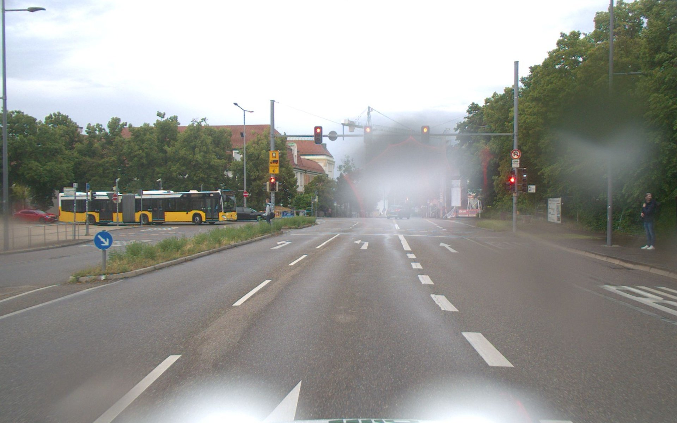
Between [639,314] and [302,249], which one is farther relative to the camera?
[302,249]

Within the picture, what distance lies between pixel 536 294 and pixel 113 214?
2013 inches

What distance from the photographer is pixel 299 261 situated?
1552 cm

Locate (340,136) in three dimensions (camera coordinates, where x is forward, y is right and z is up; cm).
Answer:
(3560, -24, 423)

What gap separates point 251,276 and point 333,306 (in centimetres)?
412

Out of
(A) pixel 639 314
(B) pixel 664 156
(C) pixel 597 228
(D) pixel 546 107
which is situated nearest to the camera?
(A) pixel 639 314

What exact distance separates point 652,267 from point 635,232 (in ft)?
46.4

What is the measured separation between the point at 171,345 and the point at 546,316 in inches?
207

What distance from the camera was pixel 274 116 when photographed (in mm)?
35916

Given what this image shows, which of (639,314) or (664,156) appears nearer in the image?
(639,314)

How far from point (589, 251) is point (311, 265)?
1096cm

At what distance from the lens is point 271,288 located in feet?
33.6

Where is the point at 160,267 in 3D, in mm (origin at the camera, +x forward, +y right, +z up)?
(14280, -4607, -1413)

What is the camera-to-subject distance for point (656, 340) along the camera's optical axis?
22.6ft

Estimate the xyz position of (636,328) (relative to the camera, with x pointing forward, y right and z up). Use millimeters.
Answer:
(7685, 3952, -1544)

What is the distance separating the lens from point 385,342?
253 inches

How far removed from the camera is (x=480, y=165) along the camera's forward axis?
64593mm

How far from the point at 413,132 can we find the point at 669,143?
15.6 m

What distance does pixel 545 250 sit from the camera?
69.7ft

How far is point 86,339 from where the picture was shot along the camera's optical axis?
6.63 m

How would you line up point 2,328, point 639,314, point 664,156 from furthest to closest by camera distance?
point 664,156, point 639,314, point 2,328

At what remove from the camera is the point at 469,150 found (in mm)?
67062

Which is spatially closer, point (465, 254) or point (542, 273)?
point (542, 273)
